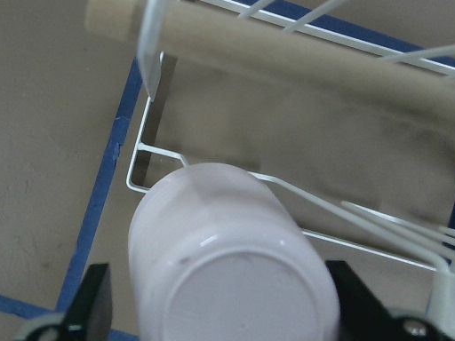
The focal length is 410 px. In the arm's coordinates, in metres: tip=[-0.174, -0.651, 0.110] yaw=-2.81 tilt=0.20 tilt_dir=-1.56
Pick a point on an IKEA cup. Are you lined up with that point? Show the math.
IKEA cup: at (227, 269)
Spot straight below the gripper: (215, 276)
Gap right in the image ≈ -0.002 m
Gap up in the image ≈ 0.016 m
Image right, in the arm's axes = (cos(yaw), sin(yaw)) = (cos(-2.81), sin(-2.81)) = (-0.946, -0.326)
Image up, in the arm's axes = (-sin(yaw), cos(yaw)) = (0.326, -0.946)
Move = gap right × image right + gap up × image up = -0.002 × (-0.946, -0.326) + 0.016 × (0.326, -0.946) = (0.007, -0.014) m
New position = tip + move = (-0.174, -0.651) + (0.007, -0.014) = (-0.167, -0.665) m
Distance to move = √(0.007² + (-0.014)²) = 0.016 m
Lined up (within 0.02 m)? 0.016 < 0.02, so yes
